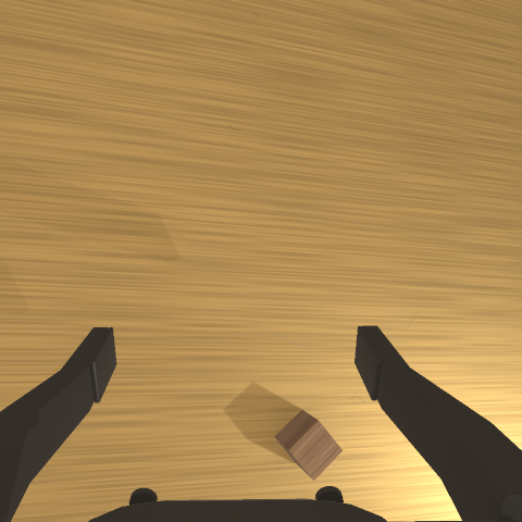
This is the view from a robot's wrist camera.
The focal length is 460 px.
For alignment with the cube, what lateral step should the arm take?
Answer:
right 3.1 centimeters
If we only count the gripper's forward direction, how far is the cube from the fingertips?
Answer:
0.9 centimeters
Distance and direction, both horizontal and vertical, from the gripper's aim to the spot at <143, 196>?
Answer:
left 4.0 centimeters and up 4.6 centimeters
